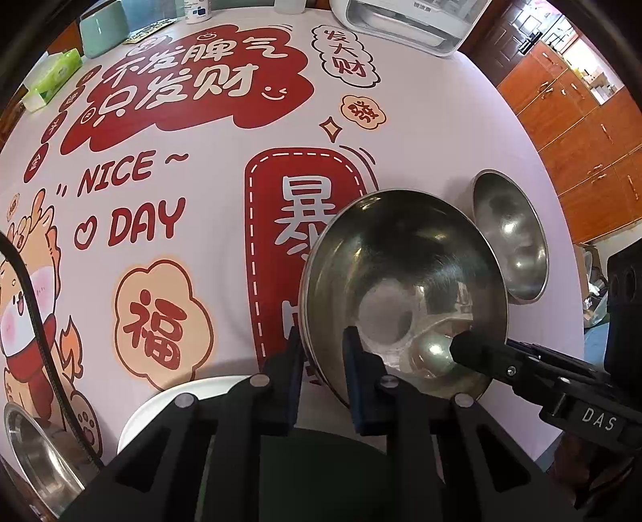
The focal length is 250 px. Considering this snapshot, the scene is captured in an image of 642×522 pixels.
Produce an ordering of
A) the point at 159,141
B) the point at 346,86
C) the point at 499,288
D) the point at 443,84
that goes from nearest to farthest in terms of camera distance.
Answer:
the point at 499,288, the point at 159,141, the point at 346,86, the point at 443,84

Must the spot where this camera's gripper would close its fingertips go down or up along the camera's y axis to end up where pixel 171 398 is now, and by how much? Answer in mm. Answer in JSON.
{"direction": "down", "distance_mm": 41}

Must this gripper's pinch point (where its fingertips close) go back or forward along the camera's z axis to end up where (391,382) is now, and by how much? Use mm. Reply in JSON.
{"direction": "back", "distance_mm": 54}

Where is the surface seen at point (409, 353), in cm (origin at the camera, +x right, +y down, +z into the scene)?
(5.8, 5.2, 14.5)

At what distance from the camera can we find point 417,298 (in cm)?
15.4

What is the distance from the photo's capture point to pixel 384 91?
233 mm

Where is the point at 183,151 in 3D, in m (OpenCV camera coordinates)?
(-0.115, -0.102, 0.168)

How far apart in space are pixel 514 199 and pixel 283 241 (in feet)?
0.66

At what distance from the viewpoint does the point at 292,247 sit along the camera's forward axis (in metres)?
0.17

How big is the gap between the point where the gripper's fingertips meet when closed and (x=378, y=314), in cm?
4.6

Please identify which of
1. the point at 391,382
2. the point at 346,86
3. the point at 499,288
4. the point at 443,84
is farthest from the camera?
the point at 443,84

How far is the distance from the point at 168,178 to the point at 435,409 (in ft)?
0.73

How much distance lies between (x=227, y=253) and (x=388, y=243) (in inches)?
4.15

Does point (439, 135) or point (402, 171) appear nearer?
point (402, 171)

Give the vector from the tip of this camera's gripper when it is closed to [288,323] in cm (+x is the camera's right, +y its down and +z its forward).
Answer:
(-2.0, -0.2, 2.6)

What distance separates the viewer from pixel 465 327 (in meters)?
0.13

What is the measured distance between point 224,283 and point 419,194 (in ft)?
0.43

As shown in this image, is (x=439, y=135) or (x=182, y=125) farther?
(x=439, y=135)

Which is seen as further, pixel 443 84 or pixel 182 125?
pixel 443 84

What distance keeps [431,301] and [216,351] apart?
14.3 cm

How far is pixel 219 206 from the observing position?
0.17 metres

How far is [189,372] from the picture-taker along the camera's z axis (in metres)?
0.14

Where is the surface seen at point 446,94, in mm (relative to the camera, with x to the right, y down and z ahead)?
(193, -270, 266)

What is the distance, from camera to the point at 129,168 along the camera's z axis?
15.5cm

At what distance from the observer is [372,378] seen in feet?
0.27

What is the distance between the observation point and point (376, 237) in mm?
142

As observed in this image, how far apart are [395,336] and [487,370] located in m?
0.07
